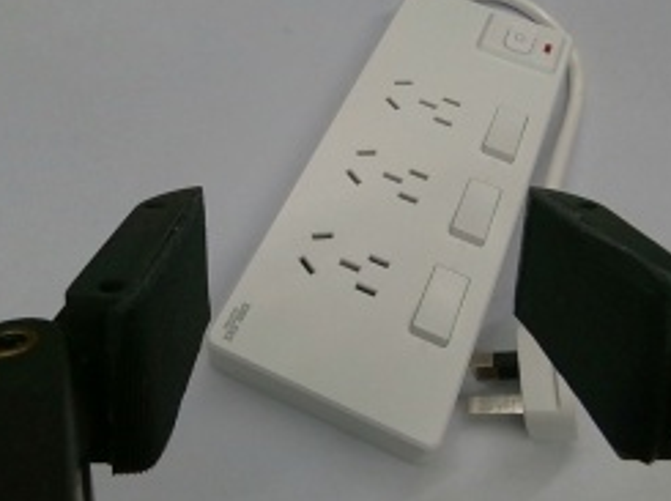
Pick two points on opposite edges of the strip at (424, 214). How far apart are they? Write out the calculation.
Real size ≈ 8.5 cm
Opposite edges: (309, 160), (505, 253)
Apparent size = √((505 - 309)² + (253 - 160)²) = 217 px
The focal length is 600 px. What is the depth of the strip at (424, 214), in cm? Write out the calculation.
Distance = focal length × real size / apparent size = 600 × 8.5 / 217 = 23.5 cm
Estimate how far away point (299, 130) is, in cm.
28.2
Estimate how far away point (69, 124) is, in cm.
27.6
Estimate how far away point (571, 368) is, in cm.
9.3
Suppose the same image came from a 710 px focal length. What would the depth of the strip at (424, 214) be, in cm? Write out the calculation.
Distance = focal length × real size / apparent size = 710 × 8.5 / 217 = 27.8 cm
